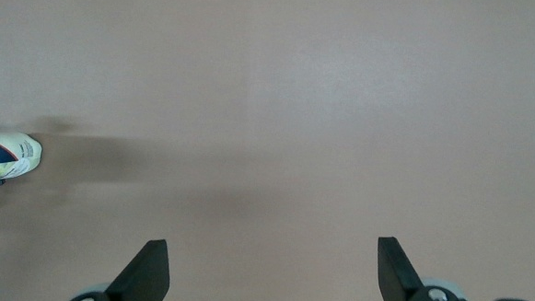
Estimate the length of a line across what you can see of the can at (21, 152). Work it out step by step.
Actual size ≈ 7.1 cm
Edge pixels: (21, 133), (21, 175)
Size in the image = 175 - 133 = 42 px
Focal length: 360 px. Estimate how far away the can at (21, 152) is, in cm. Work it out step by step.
Depth = focal length * actual size / size in the image = 360 * 7.1 / 42 = 60.9 cm
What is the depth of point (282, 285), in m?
0.635
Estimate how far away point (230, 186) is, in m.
0.631
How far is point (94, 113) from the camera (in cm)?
62.3
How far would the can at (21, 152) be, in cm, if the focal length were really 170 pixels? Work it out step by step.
Depth = focal length * actual size / size in the image = 170 * 7.1 / 42 = 28.7 cm
